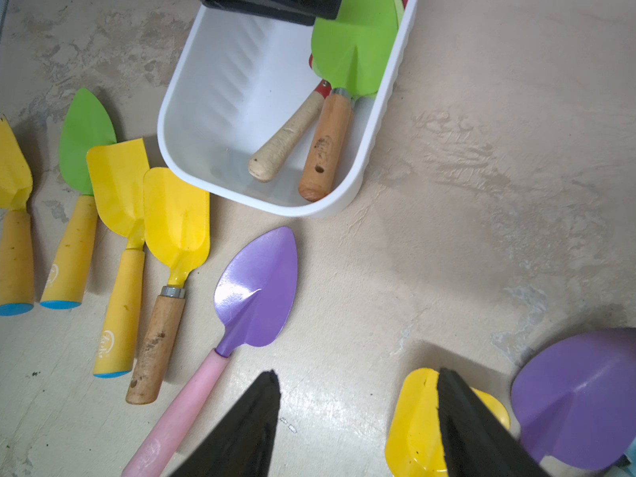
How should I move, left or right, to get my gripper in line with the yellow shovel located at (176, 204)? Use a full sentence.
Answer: With the gripper as reference, the yellow shovel located at (176, 204) sits to the left.
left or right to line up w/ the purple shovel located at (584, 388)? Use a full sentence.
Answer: To line up with the purple shovel located at (584, 388), the gripper must shift right.
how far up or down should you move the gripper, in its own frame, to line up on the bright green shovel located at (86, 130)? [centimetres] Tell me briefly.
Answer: It's 5.5 cm up in the gripper's frame.
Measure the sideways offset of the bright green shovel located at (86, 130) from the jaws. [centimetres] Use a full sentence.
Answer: Laterally, the bright green shovel located at (86, 130) lies away from the gripper tips by 28.7 cm to the left.
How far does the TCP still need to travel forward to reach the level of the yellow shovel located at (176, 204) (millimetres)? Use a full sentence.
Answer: Counting only the direction the gripper points, the yellow shovel located at (176, 204) is ahead of the jaw tips by 170 mm.
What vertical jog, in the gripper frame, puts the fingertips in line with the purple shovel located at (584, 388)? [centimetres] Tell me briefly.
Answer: It's 8.9 cm down in the gripper's frame.
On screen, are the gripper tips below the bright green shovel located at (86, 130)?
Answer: Yes.
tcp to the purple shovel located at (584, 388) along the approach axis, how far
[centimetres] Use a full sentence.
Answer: The approach-axis offset between the TCP and the purple shovel located at (584, 388) is 6.5 cm.
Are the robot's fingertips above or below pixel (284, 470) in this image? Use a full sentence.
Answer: In the image, the robot's fingertips are above pixel (284, 470).
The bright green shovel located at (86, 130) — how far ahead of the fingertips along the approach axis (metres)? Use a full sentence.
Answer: Depth-wise, along the approach, the bright green shovel located at (86, 130) lies in front of the fingers by 0.234 m.
